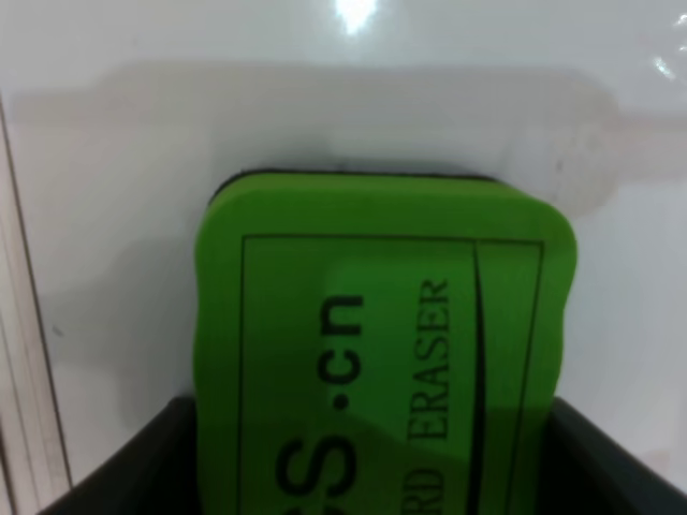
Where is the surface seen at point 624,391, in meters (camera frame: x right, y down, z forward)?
(0.063, 0.030, 0.147)

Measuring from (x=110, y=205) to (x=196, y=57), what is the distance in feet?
0.100

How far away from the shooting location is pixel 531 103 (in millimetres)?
123

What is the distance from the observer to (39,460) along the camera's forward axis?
0.433ft

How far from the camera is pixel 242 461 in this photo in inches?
3.88

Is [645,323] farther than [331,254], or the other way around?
[645,323]

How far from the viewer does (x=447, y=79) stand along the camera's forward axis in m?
0.120

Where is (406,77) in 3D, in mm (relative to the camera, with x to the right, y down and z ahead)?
(12, -32, 118)

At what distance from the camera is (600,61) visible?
12.3cm

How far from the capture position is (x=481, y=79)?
0.396 ft

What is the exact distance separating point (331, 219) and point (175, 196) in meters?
0.039

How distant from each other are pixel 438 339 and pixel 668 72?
72 mm

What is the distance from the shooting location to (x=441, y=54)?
0.391ft

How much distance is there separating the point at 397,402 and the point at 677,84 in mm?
82

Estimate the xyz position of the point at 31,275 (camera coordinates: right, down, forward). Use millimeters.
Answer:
(-57, 4, 121)

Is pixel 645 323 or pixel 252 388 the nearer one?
pixel 252 388

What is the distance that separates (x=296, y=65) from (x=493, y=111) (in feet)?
0.123

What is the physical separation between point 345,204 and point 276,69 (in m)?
0.035

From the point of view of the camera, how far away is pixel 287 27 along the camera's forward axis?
0.370ft

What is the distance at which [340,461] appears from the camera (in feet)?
0.327
